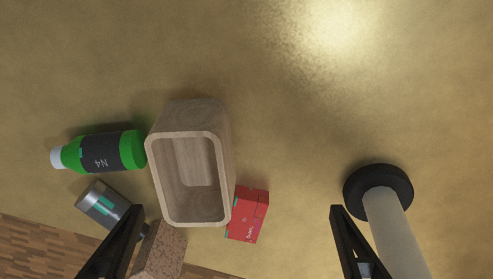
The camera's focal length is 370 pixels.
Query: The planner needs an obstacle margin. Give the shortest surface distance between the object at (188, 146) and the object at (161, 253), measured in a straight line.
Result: 3 inches.
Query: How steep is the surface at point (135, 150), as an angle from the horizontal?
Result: 90 deg.
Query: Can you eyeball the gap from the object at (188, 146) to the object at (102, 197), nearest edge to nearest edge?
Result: 3 inches.
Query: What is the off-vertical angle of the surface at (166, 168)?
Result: 0 deg.
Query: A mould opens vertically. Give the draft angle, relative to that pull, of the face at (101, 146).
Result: 41 deg.
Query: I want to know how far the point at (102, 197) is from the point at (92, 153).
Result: 3 inches.
